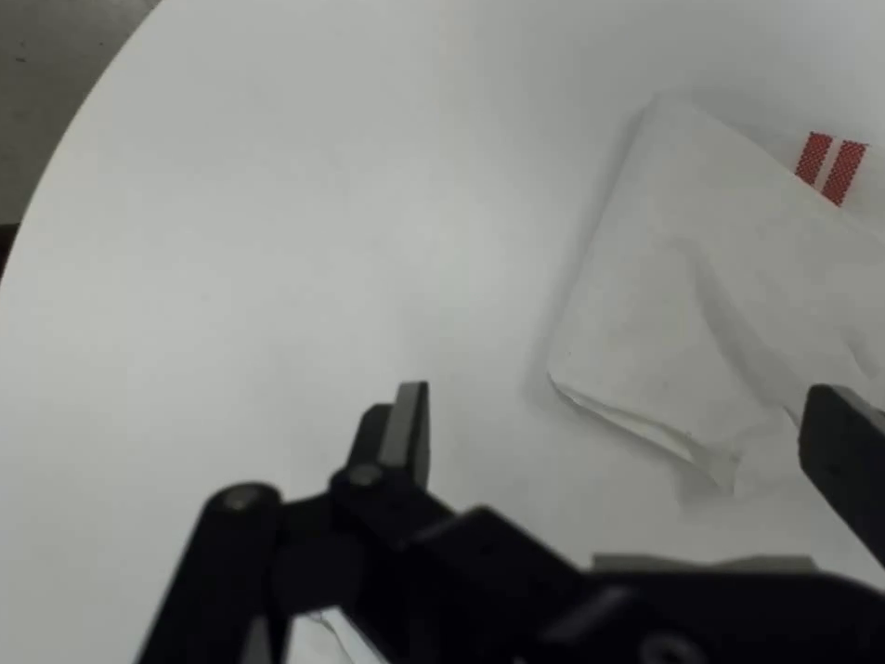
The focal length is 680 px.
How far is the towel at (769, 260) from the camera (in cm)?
32.6
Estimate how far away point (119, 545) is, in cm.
43.3
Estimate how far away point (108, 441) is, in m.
0.423
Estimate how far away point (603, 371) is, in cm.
33.8
